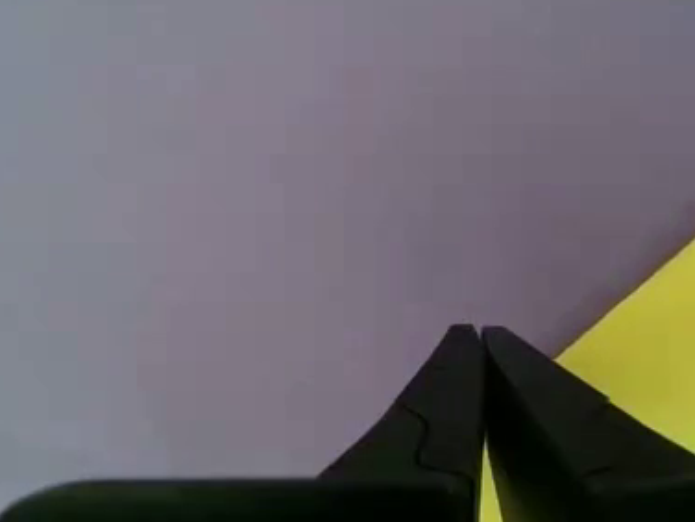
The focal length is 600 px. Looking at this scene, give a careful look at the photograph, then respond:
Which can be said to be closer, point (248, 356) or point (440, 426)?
point (440, 426)

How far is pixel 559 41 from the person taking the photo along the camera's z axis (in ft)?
0.39

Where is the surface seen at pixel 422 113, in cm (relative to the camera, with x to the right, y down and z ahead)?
(1.7, -3.2, 12.9)

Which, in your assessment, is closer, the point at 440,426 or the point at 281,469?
the point at 440,426

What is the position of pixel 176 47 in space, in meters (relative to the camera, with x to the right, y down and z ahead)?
(-0.039, -0.049, 0.145)

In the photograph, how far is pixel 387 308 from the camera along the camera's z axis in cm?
13.5

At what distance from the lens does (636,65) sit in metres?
0.12

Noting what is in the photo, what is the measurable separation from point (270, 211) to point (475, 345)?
65 mm

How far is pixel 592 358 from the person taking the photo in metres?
0.12

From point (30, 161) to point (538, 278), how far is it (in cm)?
12.6

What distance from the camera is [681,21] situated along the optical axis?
0.11 m

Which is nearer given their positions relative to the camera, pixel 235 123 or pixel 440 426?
pixel 440 426

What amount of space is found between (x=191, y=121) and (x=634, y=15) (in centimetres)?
10.1

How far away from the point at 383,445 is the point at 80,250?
11.7cm

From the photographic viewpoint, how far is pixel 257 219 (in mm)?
142

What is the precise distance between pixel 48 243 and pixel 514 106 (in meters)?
0.12

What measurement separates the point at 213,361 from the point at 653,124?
112 mm

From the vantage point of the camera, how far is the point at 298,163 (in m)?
0.14

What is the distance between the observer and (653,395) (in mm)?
123

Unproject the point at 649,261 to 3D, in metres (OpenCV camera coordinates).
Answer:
(0.064, 0.000, 0.119)

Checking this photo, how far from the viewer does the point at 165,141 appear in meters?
0.15
